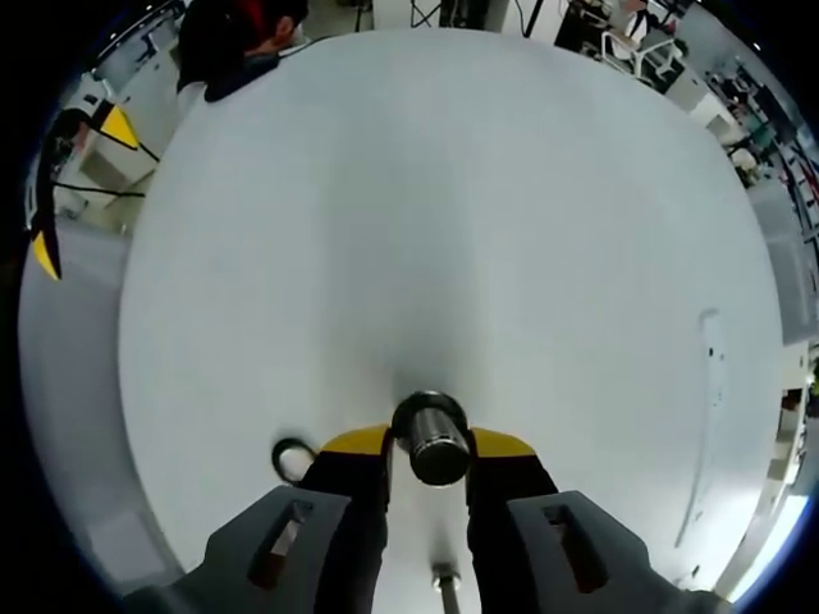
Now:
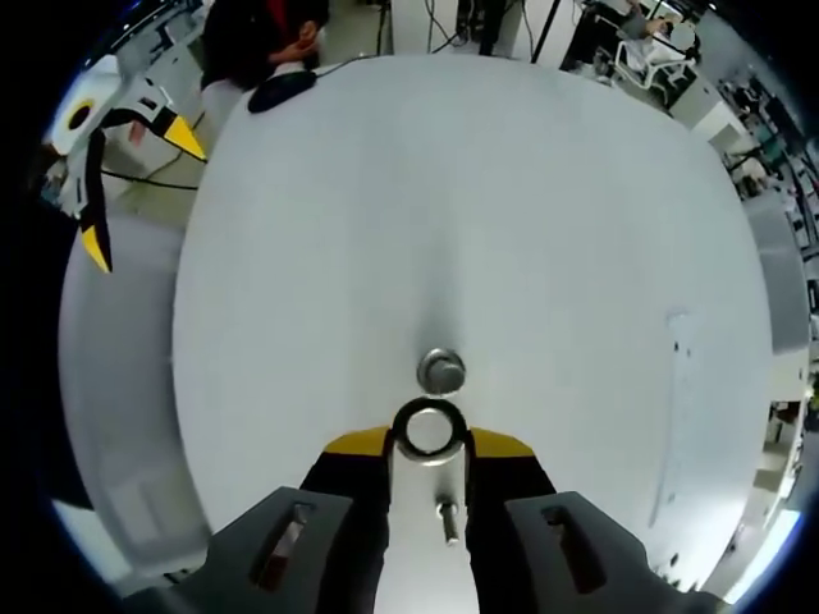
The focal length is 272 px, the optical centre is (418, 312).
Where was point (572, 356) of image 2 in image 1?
[609, 381]
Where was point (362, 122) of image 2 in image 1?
[334, 97]
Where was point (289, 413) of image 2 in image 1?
[244, 467]
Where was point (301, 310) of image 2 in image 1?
[248, 333]
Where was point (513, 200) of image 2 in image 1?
[526, 181]
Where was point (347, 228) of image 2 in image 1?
[307, 220]
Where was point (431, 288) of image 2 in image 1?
[423, 299]
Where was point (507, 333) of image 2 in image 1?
[530, 358]
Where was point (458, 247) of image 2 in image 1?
[459, 241]
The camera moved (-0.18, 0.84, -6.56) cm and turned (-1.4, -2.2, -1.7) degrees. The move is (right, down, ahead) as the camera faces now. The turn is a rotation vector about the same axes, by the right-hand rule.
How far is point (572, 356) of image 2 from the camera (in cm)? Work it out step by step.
In image 1: (609, 381)
Lens distortion: too large to triangulate
Estimated depth ≈ 20.7 cm
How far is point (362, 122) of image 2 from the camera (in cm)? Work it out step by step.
In image 1: (334, 97)
Lens distortion: too large to triangulate
Estimated depth ≈ 25.3 cm
